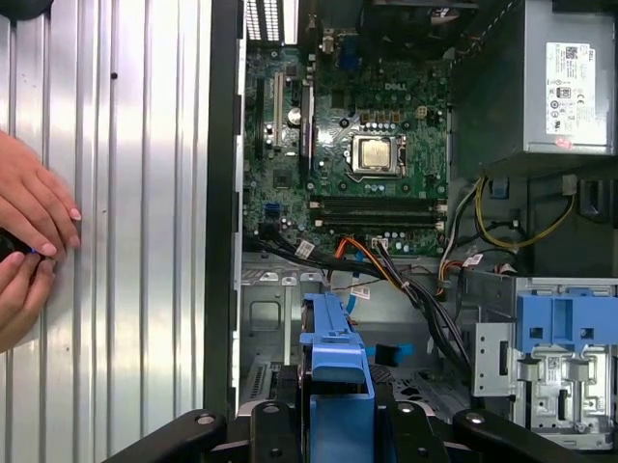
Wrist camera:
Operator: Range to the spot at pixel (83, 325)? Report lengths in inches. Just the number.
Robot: 18.1
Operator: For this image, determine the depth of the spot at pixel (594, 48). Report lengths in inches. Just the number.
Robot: 12.7
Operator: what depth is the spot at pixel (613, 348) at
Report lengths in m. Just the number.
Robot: 0.313
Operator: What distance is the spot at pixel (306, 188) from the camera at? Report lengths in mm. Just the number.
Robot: 458
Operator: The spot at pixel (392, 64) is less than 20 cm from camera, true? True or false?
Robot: false
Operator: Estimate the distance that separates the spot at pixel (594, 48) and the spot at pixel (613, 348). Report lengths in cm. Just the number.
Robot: 25.4
